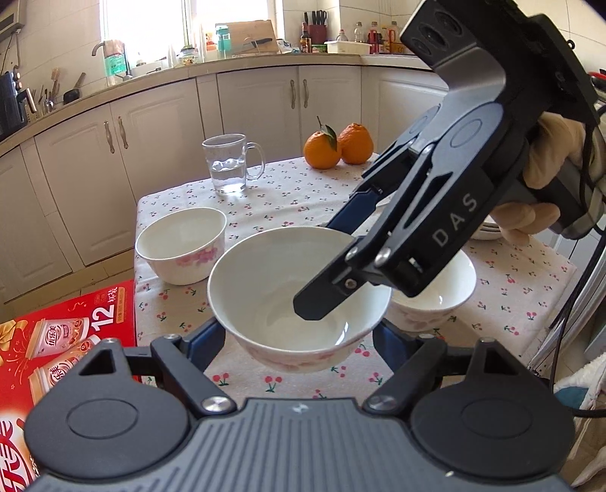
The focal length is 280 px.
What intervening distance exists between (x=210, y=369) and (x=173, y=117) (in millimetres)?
1107

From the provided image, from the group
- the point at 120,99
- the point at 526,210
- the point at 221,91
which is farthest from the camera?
the point at 221,91

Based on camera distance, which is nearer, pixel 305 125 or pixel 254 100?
pixel 254 100

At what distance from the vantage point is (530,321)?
225 mm

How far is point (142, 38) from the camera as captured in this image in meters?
1.055

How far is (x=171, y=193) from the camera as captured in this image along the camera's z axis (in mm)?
521

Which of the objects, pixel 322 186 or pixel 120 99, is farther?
pixel 120 99

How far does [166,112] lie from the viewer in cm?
95.7

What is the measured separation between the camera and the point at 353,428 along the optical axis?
1.93 inches

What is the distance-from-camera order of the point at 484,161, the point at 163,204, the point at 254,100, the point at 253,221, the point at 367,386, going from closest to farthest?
1. the point at 484,161
2. the point at 367,386
3. the point at 253,221
4. the point at 163,204
5. the point at 254,100

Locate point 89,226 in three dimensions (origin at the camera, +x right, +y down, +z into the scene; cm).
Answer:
(-95.2, -12.7, 101.1)

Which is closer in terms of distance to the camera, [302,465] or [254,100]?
[302,465]

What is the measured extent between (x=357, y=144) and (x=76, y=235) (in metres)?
1.234

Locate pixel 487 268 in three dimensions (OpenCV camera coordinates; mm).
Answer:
(240, 18, 304)

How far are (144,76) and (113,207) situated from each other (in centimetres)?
58.0

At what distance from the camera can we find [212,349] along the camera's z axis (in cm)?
12.2

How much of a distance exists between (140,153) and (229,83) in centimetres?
47.8

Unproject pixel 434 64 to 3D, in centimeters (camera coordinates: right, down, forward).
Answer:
(7.7, -10.8, 12.0)

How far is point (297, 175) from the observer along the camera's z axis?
55.5 centimetres

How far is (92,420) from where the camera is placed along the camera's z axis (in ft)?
0.132

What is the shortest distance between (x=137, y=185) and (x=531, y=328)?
1.321 metres

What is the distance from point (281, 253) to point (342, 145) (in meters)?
0.457

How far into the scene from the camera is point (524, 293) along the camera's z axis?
26.0 cm
